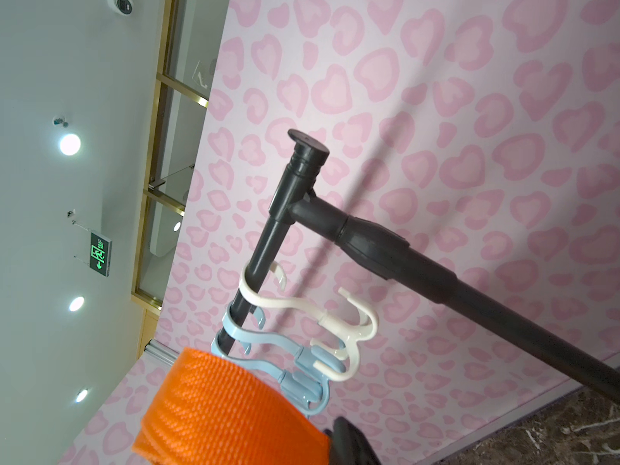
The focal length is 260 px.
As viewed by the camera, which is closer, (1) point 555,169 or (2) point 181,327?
(1) point 555,169

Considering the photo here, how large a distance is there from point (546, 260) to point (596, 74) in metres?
0.26

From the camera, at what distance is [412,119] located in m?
0.45

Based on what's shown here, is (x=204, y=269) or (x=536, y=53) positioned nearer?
(x=536, y=53)

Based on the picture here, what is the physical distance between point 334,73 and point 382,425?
782mm

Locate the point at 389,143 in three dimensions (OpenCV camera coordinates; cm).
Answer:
(14.4, -15.1, 47.9)

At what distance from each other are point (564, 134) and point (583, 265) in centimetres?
20.3

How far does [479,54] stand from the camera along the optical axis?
0.40 metres

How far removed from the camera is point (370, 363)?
642mm

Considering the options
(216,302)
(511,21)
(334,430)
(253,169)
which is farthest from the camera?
(216,302)

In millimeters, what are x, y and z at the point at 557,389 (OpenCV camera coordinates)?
(464, 276, 510)

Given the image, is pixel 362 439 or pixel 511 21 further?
pixel 511 21

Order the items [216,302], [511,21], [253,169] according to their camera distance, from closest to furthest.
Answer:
1. [511,21]
2. [253,169]
3. [216,302]

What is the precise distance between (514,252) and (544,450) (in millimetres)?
411

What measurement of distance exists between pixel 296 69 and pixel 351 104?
0.12 metres

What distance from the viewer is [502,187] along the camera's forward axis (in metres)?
0.44

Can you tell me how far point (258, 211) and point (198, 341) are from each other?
50.2 centimetres

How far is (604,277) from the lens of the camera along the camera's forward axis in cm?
43.4

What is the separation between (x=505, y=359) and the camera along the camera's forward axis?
1.731 ft

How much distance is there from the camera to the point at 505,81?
0.40 m

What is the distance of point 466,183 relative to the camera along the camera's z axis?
458 millimetres

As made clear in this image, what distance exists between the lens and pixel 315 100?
494 mm

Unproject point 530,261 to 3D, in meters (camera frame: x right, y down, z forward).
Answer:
(0.378, 0.046, 0.463)
